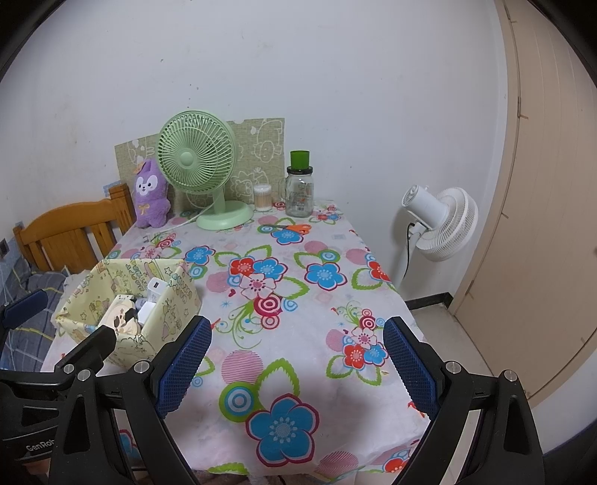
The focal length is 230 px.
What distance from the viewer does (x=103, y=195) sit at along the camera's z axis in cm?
62.2

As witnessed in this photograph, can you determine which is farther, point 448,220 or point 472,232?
point 448,220

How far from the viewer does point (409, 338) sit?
0.09 metres

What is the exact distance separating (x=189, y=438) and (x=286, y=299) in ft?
0.88

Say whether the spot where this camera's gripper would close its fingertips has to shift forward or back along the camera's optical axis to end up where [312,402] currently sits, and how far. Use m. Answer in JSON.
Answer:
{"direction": "forward", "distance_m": 0.109}

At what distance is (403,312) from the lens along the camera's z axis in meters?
0.36

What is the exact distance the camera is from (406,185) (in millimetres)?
797

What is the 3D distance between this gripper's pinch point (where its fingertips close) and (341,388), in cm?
19.0

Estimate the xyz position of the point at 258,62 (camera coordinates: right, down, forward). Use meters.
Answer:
(-0.114, -0.575, 0.499)

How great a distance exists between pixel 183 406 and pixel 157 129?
29.61 inches

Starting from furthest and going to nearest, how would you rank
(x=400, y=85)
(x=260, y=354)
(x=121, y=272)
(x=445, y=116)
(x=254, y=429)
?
(x=445, y=116) → (x=400, y=85) → (x=121, y=272) → (x=260, y=354) → (x=254, y=429)

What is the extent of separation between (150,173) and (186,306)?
1.714ft

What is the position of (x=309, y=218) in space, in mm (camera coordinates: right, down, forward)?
(37, -107, 655)

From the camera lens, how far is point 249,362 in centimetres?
28.7

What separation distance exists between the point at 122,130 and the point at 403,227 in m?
1.15

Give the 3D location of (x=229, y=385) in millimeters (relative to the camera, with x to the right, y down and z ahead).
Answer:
(-87, 168, 254)

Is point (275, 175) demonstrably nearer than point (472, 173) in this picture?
Yes

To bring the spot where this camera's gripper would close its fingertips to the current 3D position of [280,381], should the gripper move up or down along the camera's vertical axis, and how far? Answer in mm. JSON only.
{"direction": "down", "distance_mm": 125}

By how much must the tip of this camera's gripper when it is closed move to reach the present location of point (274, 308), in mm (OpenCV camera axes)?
(-37, 51, 242)

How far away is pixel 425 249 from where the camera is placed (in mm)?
709

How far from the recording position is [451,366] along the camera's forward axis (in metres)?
0.07

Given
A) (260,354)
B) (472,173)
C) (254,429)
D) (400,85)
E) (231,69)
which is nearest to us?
(254,429)

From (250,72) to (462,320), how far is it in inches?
64.25

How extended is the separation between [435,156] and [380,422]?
91.4 cm

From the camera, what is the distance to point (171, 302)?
268 mm

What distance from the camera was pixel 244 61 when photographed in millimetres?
489

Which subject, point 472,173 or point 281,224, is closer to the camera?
point 281,224
